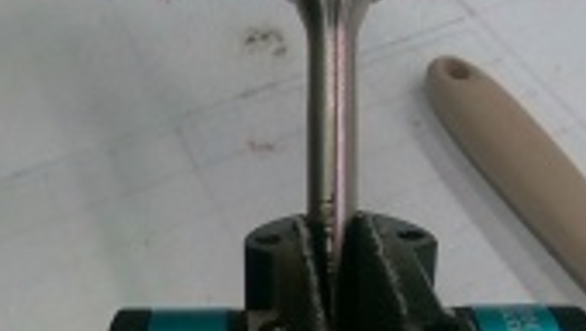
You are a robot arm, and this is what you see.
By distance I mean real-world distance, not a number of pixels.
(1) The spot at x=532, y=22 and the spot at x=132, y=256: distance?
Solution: 177 mm
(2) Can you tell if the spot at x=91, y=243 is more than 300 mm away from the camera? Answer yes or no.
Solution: no
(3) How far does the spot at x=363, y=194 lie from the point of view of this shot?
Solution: 244 mm
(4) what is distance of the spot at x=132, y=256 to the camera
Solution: 230 mm
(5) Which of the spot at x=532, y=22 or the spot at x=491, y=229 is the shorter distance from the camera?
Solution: the spot at x=491, y=229
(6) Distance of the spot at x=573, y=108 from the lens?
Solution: 267 mm
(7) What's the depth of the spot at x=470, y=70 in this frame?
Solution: 262 mm
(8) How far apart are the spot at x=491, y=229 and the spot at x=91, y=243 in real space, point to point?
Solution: 125 mm
